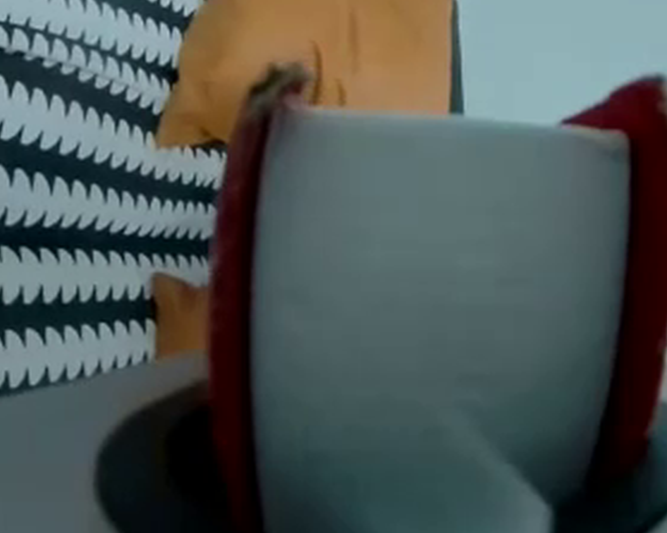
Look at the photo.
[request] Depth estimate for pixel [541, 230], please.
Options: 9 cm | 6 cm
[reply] 6 cm
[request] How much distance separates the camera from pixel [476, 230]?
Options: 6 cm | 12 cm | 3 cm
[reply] 6 cm
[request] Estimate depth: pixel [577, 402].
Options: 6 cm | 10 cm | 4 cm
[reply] 6 cm
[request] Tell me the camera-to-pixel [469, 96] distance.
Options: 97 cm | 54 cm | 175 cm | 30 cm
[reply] 54 cm
